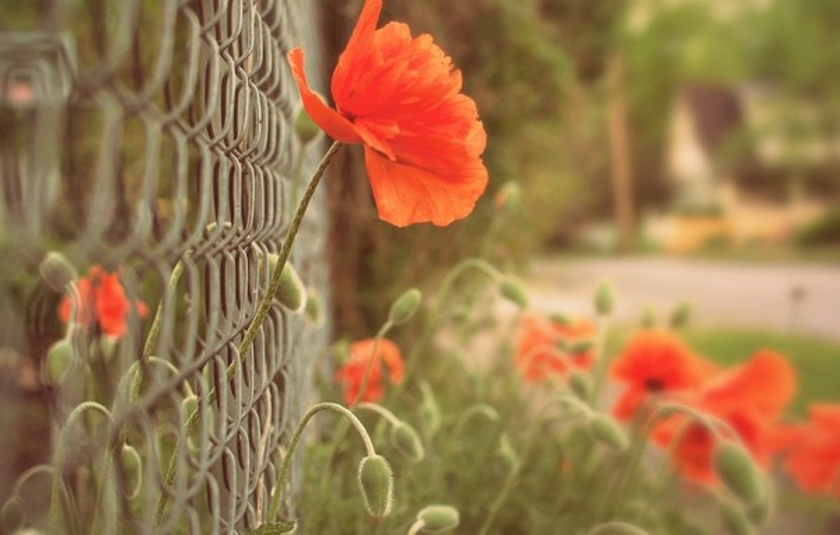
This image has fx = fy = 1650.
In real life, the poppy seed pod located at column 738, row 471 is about three centimetres long.
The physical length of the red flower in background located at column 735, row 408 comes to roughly nine centimetres.
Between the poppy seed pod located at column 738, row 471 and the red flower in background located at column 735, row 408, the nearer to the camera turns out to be the poppy seed pod.
